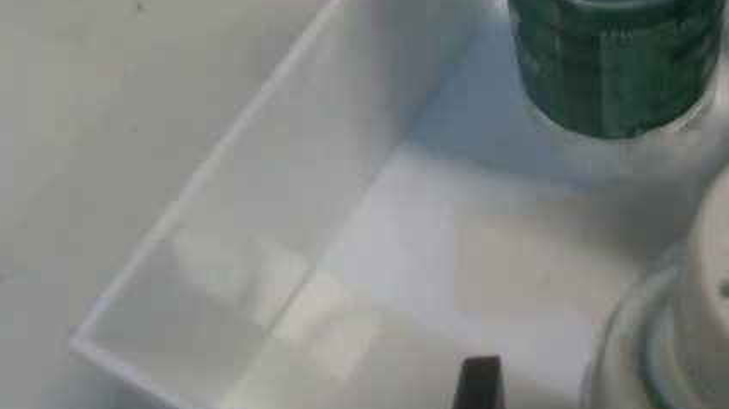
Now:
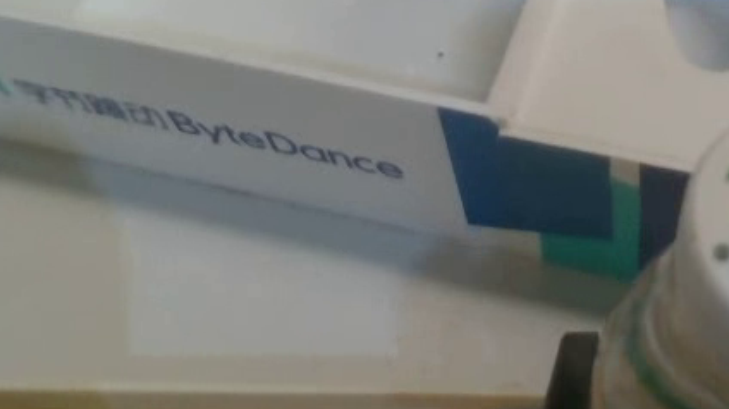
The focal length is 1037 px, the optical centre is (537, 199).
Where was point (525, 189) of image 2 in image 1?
out of view
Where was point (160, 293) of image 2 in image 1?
out of view
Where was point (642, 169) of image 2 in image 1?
out of view
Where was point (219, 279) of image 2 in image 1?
out of view
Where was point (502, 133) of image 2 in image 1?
out of view
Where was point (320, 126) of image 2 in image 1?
out of view
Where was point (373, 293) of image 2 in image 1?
out of view
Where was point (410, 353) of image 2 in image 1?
out of view
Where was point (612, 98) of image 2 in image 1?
out of view
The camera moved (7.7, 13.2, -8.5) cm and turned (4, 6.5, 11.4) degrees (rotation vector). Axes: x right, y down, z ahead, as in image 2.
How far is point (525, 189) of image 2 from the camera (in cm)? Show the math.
Same point in image 1: out of view, so can't triangulate
Depth ≈ 29.9 cm
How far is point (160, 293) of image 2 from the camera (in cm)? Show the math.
Same point in image 1: out of view, so can't triangulate
Depth ≈ 33.8 cm
